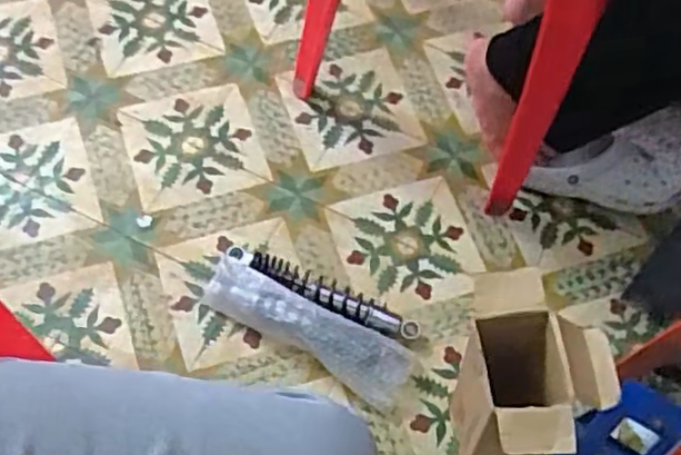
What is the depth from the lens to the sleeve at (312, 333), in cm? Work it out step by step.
Edges: (210, 274), (407, 384)
Actual size across the line of sight ≈ 33.4 cm
Size in the image = √((407 − 210)² + (384 − 274)²) = 226 px
Focal length ≈ 720 px
Distance = focal length × actual size / size in the image = 720 × 33.4 / 226 = 106.4 cm
